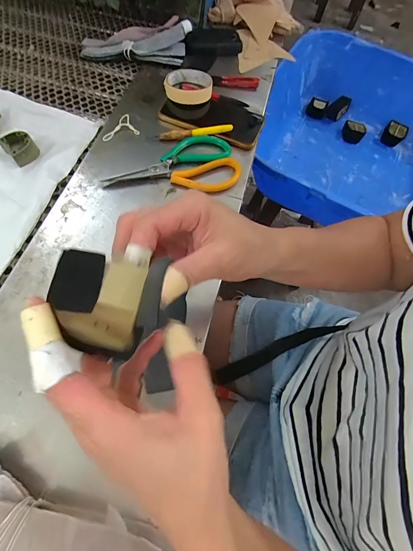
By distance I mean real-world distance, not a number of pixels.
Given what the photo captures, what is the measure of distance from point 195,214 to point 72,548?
254 millimetres

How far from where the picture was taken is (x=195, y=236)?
20.7 cm

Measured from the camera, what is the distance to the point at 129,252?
0.582ft

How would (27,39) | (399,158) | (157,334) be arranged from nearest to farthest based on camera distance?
(157,334)
(27,39)
(399,158)

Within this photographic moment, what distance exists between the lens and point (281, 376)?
44.2cm

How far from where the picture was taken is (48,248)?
0.349m

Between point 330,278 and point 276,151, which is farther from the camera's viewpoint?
point 276,151

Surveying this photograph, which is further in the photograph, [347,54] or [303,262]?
[347,54]

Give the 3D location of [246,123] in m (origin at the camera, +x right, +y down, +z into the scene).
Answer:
(0.070, -0.274, 0.518)

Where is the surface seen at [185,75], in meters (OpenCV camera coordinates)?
(-0.037, -0.347, 0.487)

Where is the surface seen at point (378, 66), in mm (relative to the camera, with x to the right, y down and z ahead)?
(450, -552, 766)

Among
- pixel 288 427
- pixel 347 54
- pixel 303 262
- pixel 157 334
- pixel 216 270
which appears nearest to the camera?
pixel 216 270

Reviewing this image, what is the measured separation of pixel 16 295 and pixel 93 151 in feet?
0.752

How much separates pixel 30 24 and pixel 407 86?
0.935m

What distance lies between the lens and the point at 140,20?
58.3 centimetres

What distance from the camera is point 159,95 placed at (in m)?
0.474

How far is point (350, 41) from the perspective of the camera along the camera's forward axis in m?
0.742

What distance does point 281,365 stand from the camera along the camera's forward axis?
0.453 m

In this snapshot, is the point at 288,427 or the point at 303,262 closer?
the point at 303,262

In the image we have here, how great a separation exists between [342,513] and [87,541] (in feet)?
0.671

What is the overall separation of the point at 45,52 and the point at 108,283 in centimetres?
61.9

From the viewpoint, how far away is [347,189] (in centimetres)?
79.8

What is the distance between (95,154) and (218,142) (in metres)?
0.186
